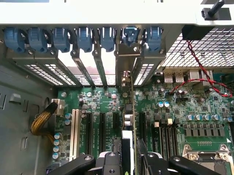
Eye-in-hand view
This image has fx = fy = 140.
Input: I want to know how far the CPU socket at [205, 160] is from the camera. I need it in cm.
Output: ~21.2 cm.
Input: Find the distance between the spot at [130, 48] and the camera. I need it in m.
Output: ~0.134 m.
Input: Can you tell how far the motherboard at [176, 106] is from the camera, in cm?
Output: ~23.2 cm.
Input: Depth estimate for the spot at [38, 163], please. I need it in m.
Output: ~0.189 m.
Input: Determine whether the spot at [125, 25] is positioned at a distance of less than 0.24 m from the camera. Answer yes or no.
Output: Yes.
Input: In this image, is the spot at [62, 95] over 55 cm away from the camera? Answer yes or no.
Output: No.
